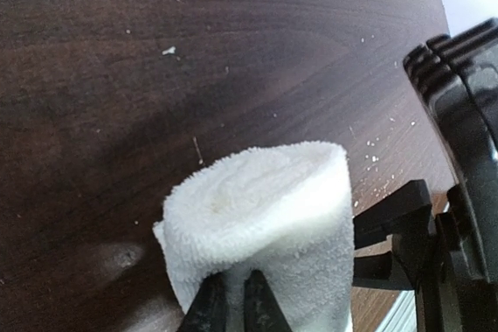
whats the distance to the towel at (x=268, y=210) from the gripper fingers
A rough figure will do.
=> 3cm from the fingertips.
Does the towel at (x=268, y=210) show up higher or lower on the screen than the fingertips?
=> The towel at (x=268, y=210) is higher in the picture.
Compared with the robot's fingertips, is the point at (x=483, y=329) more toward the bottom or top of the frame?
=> The point at (x=483, y=329) is nearer the bottom of the frame than the robot's fingertips.
